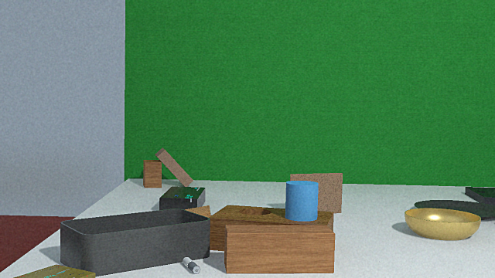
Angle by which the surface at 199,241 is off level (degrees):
90
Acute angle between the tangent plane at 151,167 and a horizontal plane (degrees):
90
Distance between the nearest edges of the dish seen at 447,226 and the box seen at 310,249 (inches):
9
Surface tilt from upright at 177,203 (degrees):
0
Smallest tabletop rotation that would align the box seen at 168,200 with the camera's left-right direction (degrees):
88
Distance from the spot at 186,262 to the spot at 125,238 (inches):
3
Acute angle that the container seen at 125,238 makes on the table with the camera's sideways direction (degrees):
36
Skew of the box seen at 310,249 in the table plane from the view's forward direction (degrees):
84
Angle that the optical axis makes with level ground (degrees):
5
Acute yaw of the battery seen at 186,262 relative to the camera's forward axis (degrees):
23
